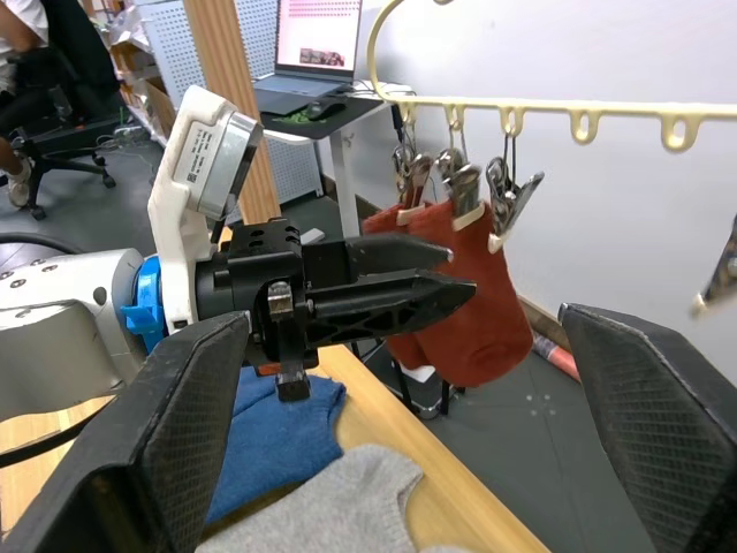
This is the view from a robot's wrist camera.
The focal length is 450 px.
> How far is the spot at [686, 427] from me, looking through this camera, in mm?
66 millimeters
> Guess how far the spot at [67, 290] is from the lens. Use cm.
17.3 centimeters
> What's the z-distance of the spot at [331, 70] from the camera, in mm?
1275 millimeters
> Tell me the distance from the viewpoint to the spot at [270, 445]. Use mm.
347 millimeters
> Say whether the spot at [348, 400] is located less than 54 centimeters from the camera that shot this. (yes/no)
Yes
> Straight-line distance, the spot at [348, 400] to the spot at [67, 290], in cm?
25.8 centimeters
